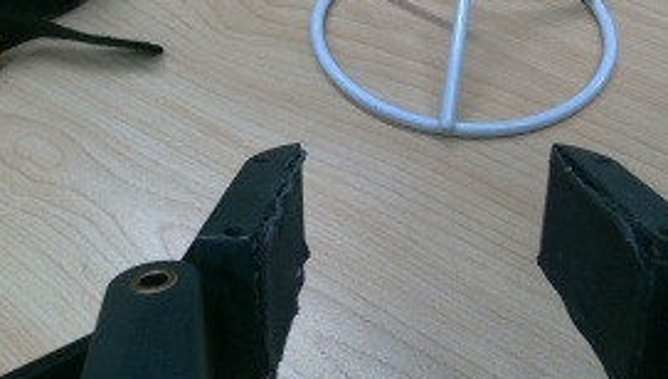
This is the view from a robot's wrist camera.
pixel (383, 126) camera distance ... 204 millimetres
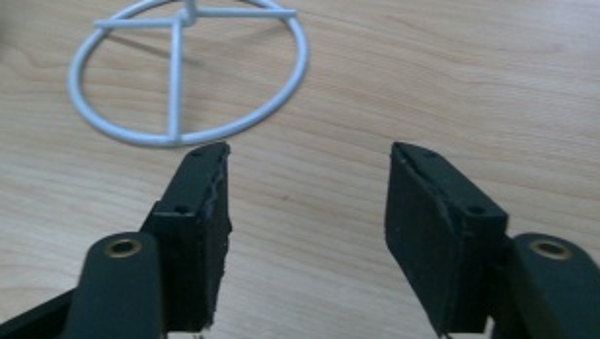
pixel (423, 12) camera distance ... 261 millimetres
